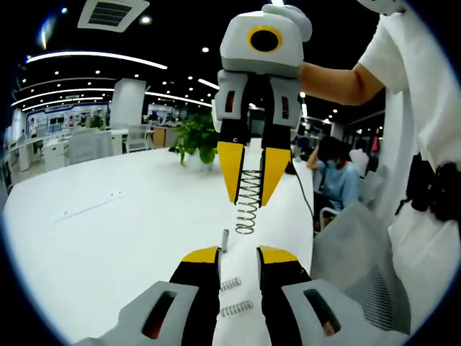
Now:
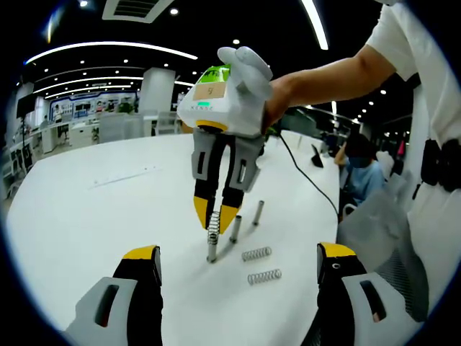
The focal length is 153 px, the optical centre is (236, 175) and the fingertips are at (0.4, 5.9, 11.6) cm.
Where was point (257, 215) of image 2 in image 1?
[223, 244]
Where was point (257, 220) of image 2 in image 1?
[224, 248]
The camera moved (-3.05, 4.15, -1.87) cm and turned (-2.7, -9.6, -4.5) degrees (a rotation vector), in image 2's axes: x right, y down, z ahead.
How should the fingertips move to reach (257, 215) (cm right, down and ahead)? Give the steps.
In image 1: (223, 244)
Lens distortion: too large to triangulate
Depth by eye ≈ 31.7 cm
Right of the camera ≈ 4.5 cm
Down from the camera ≈ 8.4 cm
Offset = (right, down, depth) - fingertips = (4.5, 8.4, 31.7) - (0.4, 5.9, 11.6) = (4.1, 2.5, 20.1) cm
Is that point where the fingertips would close? no
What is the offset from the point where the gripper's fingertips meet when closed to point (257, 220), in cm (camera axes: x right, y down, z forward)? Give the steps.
In image 1: (224, 248)
Lens distortion: too large to triangulate
Depth by eye ≈ 32.2 cm
Right of the camera ≈ 4.6 cm
Down from the camera ≈ 9.7 cm
Offset = (right, down, depth) - fingertips = (4.6, 9.7, 32.2) - (0.4, 5.9, 11.6) = (4.2, 3.8, 20.6) cm
Is that point where the fingertips would close? no
